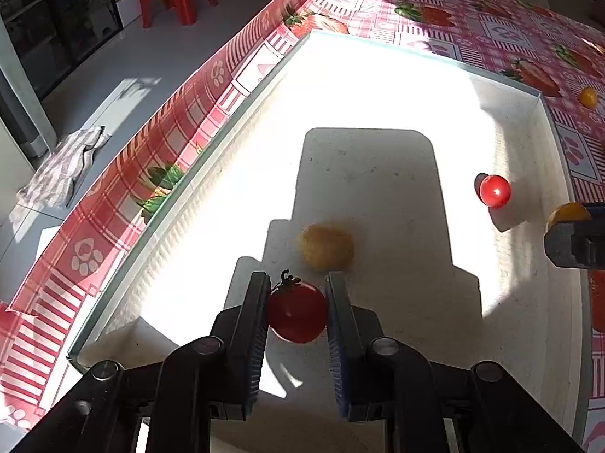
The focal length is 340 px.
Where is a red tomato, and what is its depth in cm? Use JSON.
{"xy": [297, 312], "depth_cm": 10.6}
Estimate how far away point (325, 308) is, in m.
0.109
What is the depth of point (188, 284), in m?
0.155
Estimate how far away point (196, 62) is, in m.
1.426
